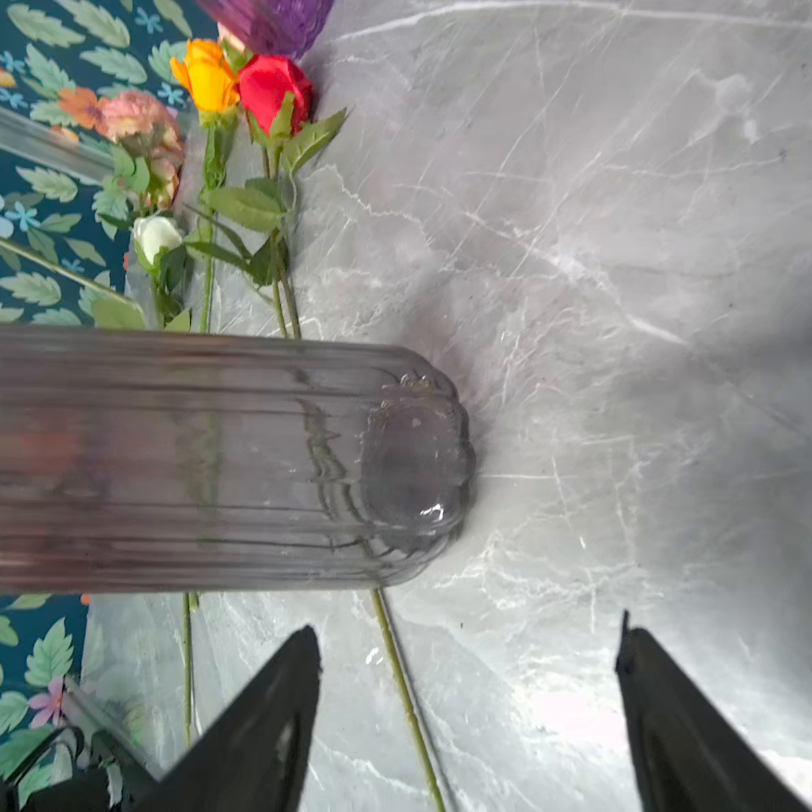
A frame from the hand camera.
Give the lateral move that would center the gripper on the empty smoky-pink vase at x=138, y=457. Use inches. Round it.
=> 3 inches left.
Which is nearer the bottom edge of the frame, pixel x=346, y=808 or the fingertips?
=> Pixel x=346, y=808.
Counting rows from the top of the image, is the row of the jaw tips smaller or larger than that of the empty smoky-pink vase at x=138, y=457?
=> Larger.
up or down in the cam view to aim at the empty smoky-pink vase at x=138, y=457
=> Up.
